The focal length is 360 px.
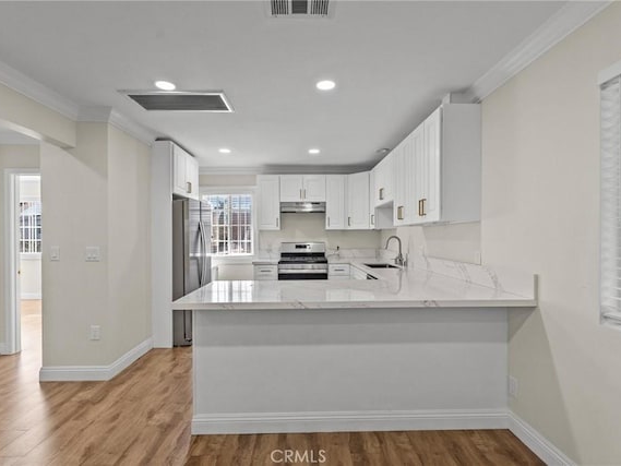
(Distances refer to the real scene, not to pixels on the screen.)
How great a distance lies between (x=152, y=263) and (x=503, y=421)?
3.71m

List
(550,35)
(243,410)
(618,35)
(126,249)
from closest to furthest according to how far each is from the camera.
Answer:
(618,35) < (550,35) < (243,410) < (126,249)

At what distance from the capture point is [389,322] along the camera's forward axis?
2415 mm

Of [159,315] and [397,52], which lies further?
[159,315]

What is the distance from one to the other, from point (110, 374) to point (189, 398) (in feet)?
3.14

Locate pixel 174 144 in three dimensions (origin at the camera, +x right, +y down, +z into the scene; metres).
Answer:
(-1.61, -1.04, 4.27)

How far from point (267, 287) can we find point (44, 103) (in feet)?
7.40

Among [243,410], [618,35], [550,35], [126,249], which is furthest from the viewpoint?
[126,249]

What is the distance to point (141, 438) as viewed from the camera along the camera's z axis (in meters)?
2.31

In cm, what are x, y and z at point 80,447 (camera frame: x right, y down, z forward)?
(-141, 131, 220)

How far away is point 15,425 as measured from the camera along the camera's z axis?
246cm

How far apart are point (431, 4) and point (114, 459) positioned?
2968 mm

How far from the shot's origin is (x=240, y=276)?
6036mm

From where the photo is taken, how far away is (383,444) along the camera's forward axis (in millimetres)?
2243

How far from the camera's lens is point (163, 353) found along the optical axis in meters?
4.04

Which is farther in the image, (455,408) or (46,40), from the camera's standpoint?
(455,408)

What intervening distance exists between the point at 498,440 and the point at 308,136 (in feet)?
10.5

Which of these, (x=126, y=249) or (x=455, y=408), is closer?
(x=455, y=408)

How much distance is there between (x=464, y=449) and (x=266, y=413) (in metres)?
1.22

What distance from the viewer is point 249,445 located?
2.22m

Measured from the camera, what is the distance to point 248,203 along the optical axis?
606 cm

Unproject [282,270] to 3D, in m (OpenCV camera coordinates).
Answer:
(-0.42, 0.55, 5.41)

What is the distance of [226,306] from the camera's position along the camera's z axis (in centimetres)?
212
